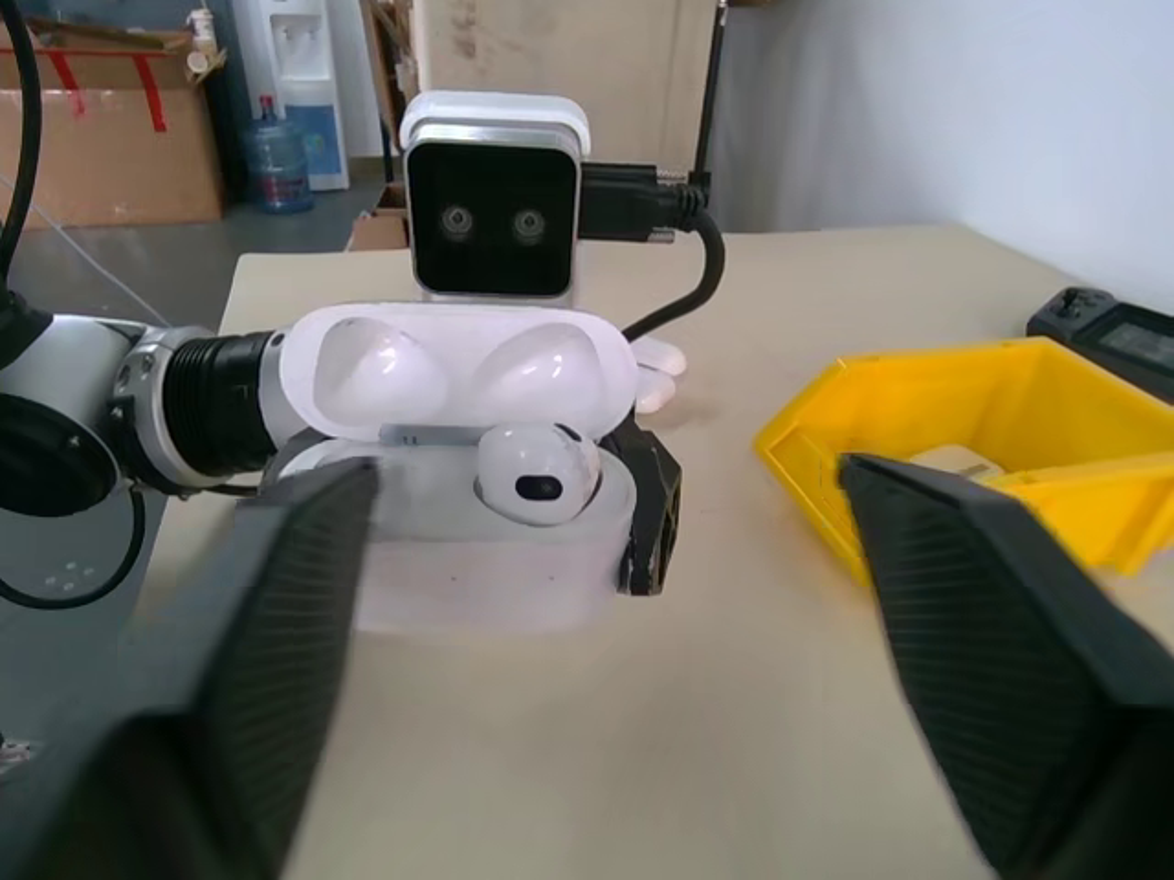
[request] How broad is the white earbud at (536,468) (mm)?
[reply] 22
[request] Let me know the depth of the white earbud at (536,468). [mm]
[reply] 128
